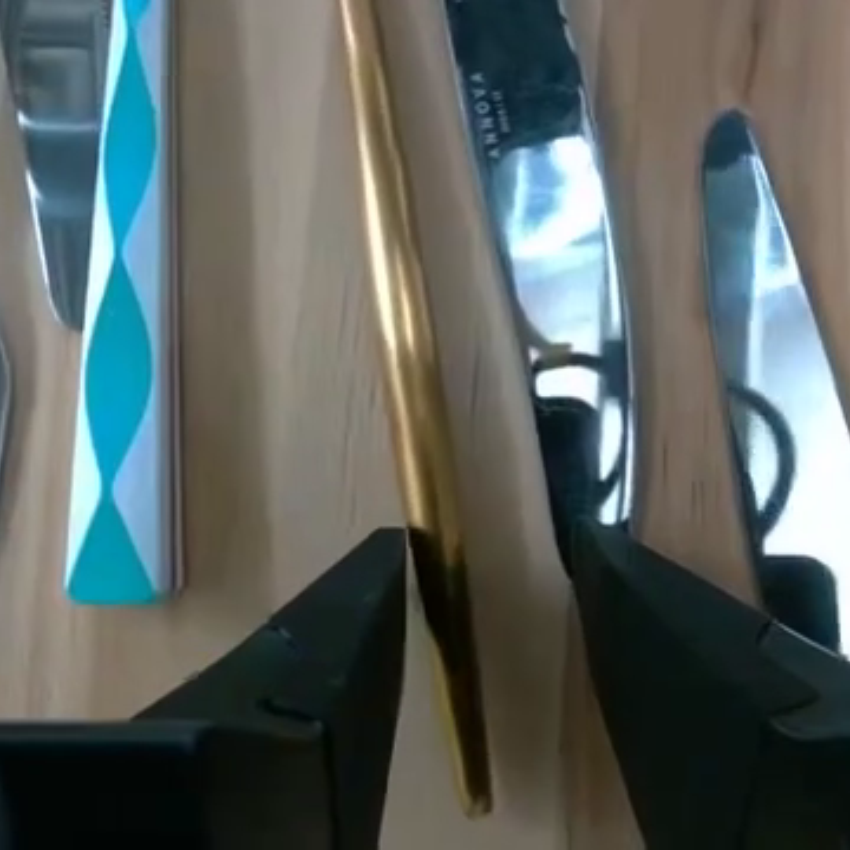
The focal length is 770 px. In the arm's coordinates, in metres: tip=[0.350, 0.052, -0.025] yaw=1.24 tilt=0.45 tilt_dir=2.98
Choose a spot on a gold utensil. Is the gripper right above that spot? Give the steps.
Gold utensil: pixel (423, 449)
Going straight down, the gripper lands at: (500, 564)
Error right in the picture ≈ -0.010 m
Error up in the picture ≈ 0.016 m
Picture right, in the arm's axes = (cos(yaw), sin(yaw)) = (cos(1.24), sin(1.24)) = (0.325, 0.946)
Picture up, in the arm's axes = (-sin(yaw), cos(yaw)) = (-0.946, 0.325)
Move = error right × picture right + error up × picture up = -0.010 × (0.325, 0.946) + 0.016 × (-0.946, 0.325) = (-0.018, -0.004) m
New position = tip + move = (0.350, 0.052) + (-0.018, -0.004) = (0.332, 0.048) m
Length of the move = √((-0.018)² + (-0.004)²) = 0.018 m
Lined up (within 0.02 m)? 0.018 < 0.02, so yes
